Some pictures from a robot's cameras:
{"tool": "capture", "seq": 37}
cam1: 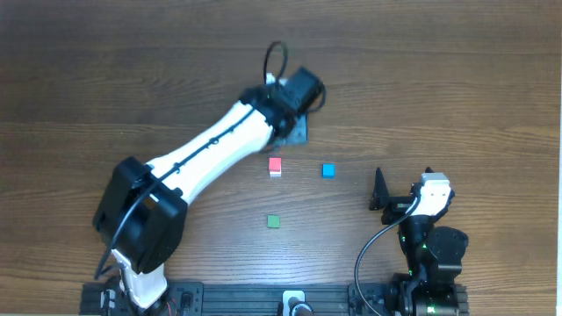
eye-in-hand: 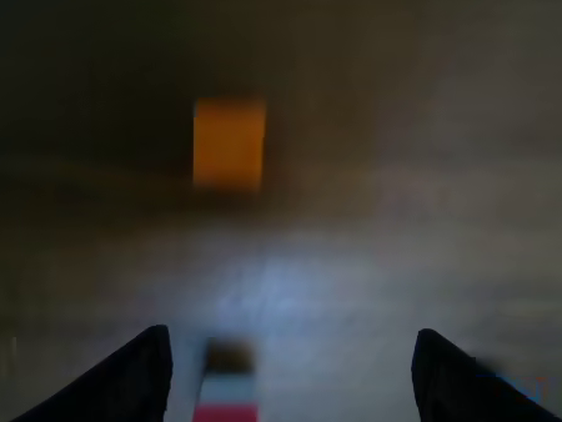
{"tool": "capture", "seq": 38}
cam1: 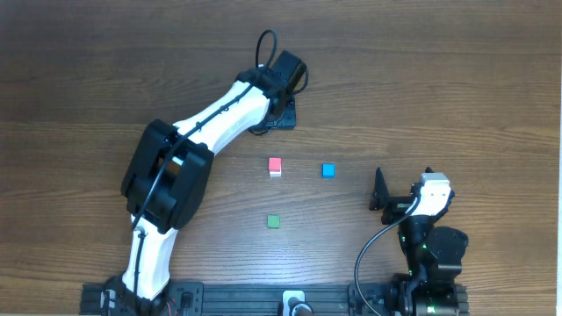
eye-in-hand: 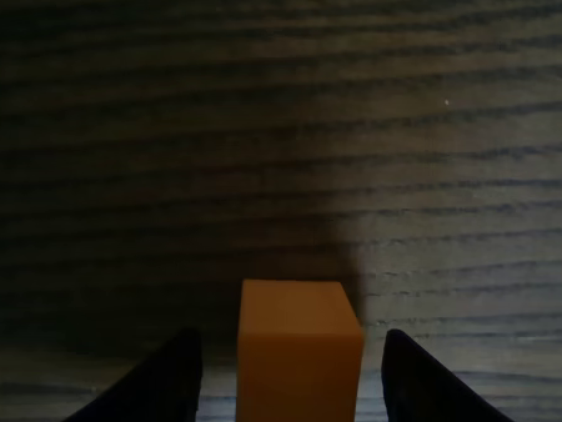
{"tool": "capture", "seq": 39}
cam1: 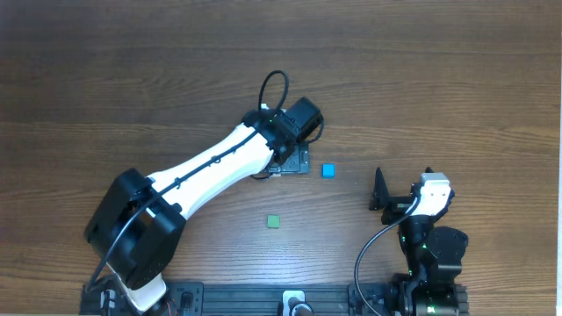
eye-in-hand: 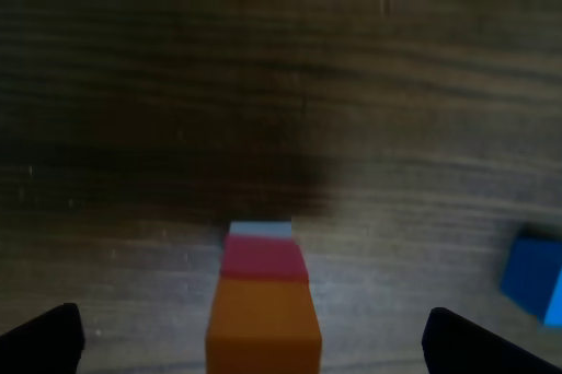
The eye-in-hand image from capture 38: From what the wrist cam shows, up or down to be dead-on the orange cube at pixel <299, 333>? Move the hand up.
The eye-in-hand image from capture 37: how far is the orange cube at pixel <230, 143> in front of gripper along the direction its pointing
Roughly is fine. Roughly 75mm.
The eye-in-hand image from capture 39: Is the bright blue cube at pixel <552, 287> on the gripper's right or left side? The answer is right.
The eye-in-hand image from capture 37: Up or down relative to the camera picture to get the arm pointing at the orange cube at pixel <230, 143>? In the picture, up.
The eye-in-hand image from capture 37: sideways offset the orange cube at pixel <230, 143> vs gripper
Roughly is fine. About 26mm left, I think.
